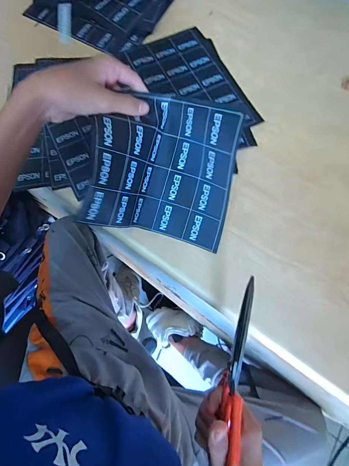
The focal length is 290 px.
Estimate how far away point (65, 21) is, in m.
0.48
